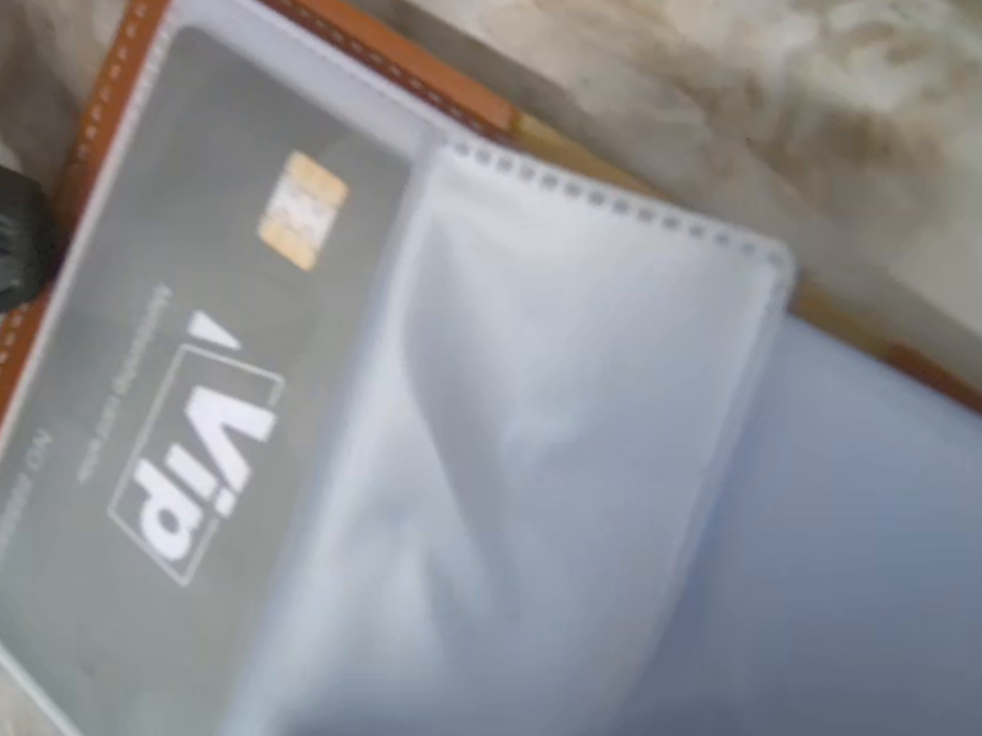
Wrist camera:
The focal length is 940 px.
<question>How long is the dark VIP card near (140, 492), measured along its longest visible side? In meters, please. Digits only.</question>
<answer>0.086</answer>
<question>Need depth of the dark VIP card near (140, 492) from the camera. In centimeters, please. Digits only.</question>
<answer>12.2</answer>
